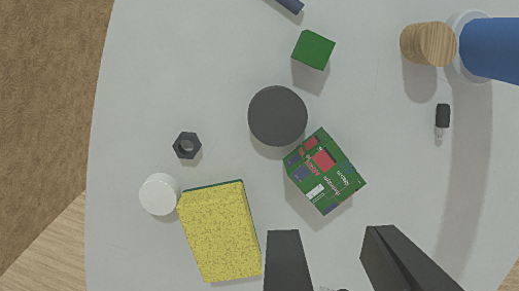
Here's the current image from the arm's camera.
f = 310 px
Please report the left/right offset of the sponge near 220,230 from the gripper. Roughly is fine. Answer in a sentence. Laterally, the sponge near 220,230 lies away from the gripper tips by 5 cm to the left.
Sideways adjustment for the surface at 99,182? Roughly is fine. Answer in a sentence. The arm's lateral step to align the jaws with the surface at 99,182 is 20 cm to the left.
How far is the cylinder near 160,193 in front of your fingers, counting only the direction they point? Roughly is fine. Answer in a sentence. The remaining forward travel before the fingers are even with the cylinder near 160,193 is 21 cm.
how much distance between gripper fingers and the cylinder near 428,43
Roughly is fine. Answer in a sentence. From the fingertips, the distance to the cylinder near 428,43 comes to 25 cm.
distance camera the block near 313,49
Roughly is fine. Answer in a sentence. The distance from the camera to the block near 313,49 is 26 cm.
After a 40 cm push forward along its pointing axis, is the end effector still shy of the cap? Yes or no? No.
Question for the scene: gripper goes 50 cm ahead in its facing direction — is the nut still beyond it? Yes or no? No.
